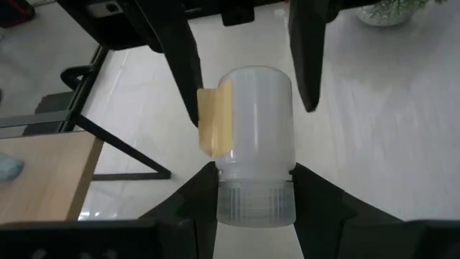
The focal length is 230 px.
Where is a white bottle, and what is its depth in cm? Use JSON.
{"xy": [253, 137], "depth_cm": 8.2}
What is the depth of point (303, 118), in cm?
33.3
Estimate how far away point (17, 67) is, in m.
2.383
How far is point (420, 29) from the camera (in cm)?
35.0
